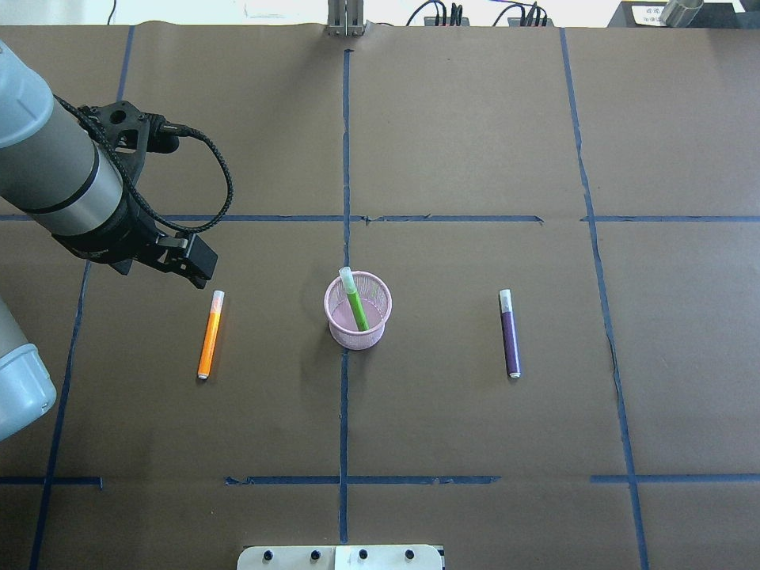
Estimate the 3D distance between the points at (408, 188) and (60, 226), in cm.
59.8
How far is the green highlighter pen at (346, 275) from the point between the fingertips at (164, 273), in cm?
24.2
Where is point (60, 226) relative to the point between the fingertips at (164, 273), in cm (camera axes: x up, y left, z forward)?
3.3, 1.3, -19.1
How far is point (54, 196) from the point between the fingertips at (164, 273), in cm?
23.0
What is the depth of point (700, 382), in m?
0.811
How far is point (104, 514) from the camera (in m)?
0.736
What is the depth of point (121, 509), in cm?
73.7
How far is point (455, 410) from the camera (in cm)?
78.8
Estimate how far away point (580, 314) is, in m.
0.845
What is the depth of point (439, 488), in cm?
75.7
